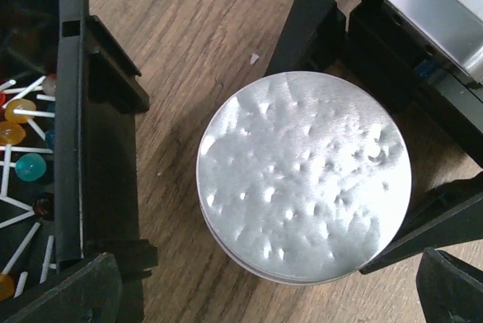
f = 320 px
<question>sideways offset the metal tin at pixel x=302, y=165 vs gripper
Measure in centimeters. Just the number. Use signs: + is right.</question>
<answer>+1.3</answer>
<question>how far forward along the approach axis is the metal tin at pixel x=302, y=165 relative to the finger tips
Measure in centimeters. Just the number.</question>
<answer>3.6</answer>
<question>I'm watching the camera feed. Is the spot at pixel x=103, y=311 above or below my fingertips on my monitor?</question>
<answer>below</answer>
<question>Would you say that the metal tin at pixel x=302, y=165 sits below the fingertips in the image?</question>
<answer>no</answer>
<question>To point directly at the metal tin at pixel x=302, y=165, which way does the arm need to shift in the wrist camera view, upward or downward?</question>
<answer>up</answer>
